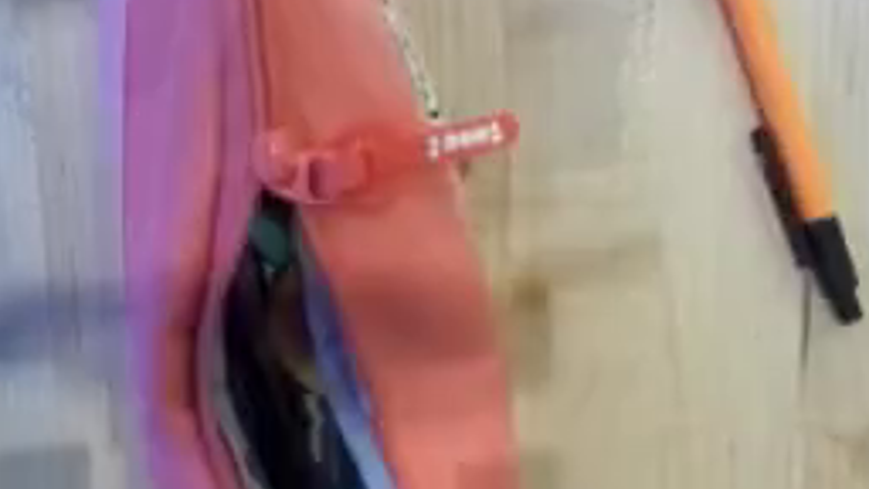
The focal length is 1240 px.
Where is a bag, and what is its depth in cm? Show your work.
Location: (310, 314)
Edges: (131, 300), (484, 275)
Apparent span = sqrt((484 - 131)^2 + (300 - 275)^2) = 354 px
True span ≈ 8.7 cm
Depth = focal length * true span / apparent span = 1240 * 8.7 / 354 = 30.5 cm
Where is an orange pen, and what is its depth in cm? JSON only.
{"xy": [796, 171], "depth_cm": 36.1}
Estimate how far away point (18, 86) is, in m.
0.351
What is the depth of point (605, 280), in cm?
37.1
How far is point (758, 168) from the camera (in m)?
0.368
